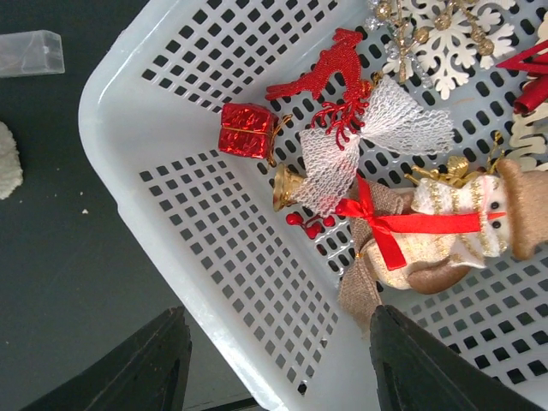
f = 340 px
Between the red ribbon near (383,226) and the red glitter reindeer near (341,59), the object the gripper's fingertips would have to travel farther to reach is the red glitter reindeer.
Gripper direction (vertical, image) to get away from the red present near (250,128): down.
The white perforated plastic basket near (252,278) is the target; the vertical direction the red present near (250,128) needs to travel in the image is down.
compared to the white perforated plastic basket near (252,278), the red glitter reindeer near (341,59) is more to the right in this shot.
To avoid the red present near (250,128), the gripper should sidestep right.
